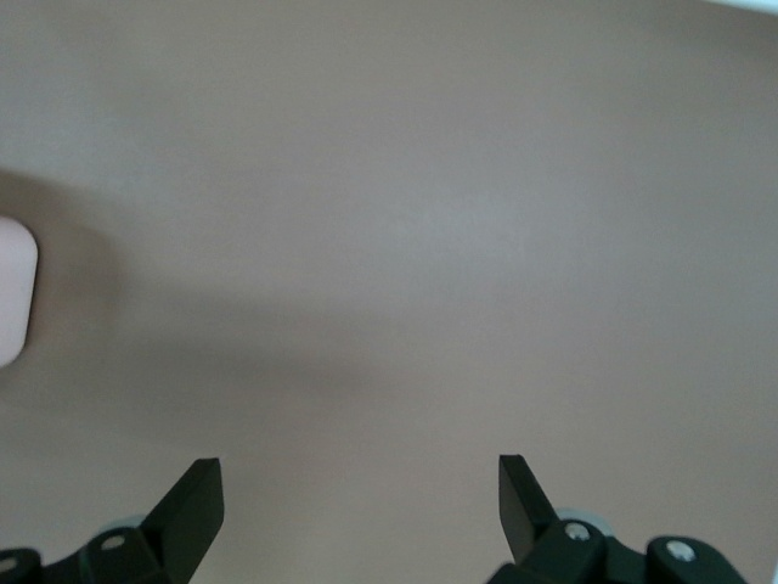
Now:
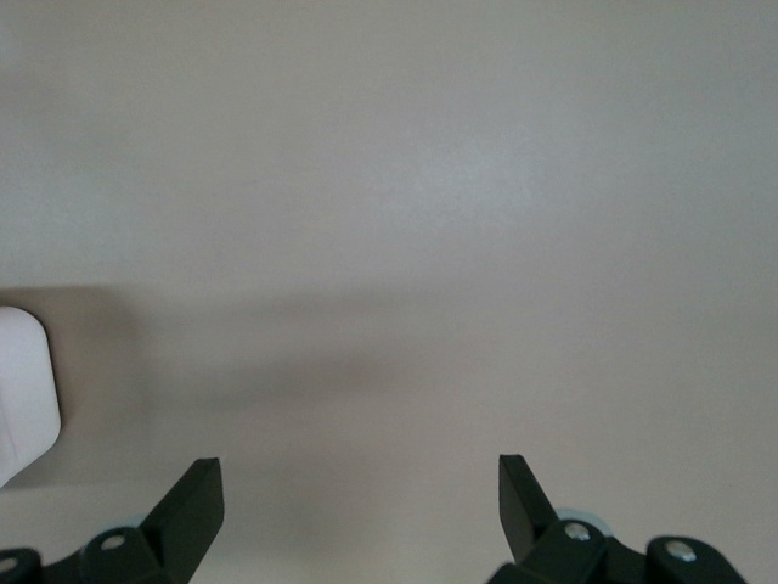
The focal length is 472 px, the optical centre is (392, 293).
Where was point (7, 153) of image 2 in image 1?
[56, 78]
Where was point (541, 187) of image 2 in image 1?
[536, 251]
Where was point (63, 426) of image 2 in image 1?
[26, 346]
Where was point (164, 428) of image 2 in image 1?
[123, 376]
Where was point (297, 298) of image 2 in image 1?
[286, 288]
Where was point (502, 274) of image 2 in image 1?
[480, 319]
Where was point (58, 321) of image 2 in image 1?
[53, 246]
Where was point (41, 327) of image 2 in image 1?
[35, 247]
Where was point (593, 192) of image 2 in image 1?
[580, 268]
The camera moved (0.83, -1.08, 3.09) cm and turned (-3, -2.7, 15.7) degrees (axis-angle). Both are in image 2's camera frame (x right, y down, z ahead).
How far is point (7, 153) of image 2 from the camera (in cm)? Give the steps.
Same point in image 1: (56, 78)
Lens distortion: small
Without the rotation = (56, 78) rotated by (3, 2.7, -15.7) degrees = (34, 151)
Shift in x = 34 - 7 = 27 px
Pixels from centre = 34 - 392 = -358 px
Depth = (focal length * move right - pixels from centre * move ahead) / shift = (472 * 0.83 - (-358) * 3.09) / 27 = (391.76 - (-1106.22)) / 27 = 1497.98 / 27 = 55.5 cm
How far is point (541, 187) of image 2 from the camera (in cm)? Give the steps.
Same point in image 1: (536, 251)
Lens distortion: small
Without the rotation = (536, 251) rotated by (3, 2.7, -15.7) degrees = (541, 184)
Shift in y = 184 - 187 = -3 px, too small to triangulate
Depth by eye ≈ 55.6 cm
